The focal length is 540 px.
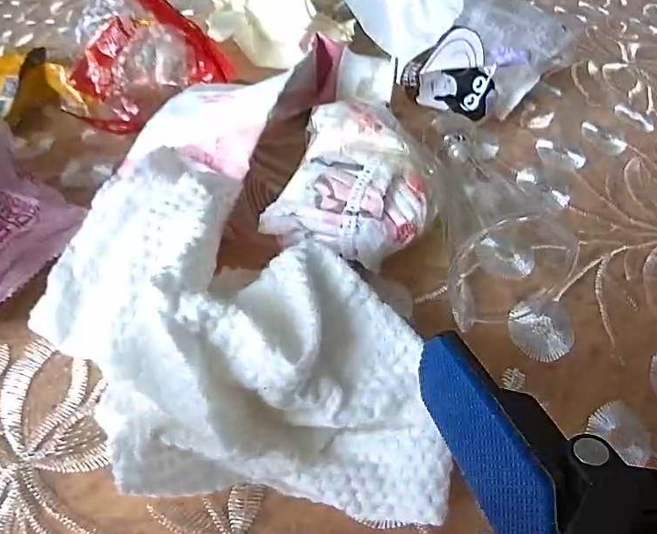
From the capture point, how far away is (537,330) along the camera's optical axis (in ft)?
0.564

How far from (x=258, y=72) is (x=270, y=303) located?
0.169m

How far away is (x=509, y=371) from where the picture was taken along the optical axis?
162 mm

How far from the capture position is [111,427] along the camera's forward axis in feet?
0.414

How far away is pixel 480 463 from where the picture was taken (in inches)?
3.62

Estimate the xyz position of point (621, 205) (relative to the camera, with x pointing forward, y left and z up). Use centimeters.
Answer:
(21.1, -13.0, 2.1)

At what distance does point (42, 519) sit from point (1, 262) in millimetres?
87

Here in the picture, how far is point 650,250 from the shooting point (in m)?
0.194

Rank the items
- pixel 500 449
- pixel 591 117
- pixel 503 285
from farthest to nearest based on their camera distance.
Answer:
pixel 591 117 → pixel 503 285 → pixel 500 449

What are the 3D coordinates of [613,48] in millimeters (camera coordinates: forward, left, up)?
(305, -199, 132)

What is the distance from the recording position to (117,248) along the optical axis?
153mm

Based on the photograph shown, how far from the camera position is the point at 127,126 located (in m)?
0.212

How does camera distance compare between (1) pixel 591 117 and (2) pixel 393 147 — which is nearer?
(2) pixel 393 147

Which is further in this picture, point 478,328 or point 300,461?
point 478,328

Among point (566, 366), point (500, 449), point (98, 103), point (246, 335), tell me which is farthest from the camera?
point (98, 103)

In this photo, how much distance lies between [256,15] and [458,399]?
8.32 inches

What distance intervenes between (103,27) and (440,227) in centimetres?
17.0

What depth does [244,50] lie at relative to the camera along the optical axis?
0.785 feet

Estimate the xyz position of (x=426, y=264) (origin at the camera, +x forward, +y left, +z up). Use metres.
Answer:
(0.189, -0.035, 0.000)

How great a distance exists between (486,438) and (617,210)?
0.161 m

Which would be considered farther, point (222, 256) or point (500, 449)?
point (222, 256)

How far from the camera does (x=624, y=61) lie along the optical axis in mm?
294

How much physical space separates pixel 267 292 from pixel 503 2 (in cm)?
17.8
